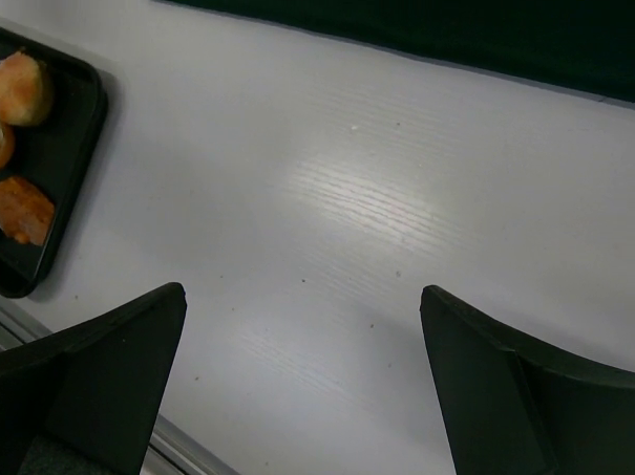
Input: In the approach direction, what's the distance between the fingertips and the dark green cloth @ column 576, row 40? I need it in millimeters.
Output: 163 millimeters.
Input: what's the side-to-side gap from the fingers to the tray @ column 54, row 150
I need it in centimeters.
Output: 26.3 centimeters left.
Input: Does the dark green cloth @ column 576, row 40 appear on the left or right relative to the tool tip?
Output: Right.
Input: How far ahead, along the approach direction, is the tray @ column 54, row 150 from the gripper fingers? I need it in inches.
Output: 10.0 inches.
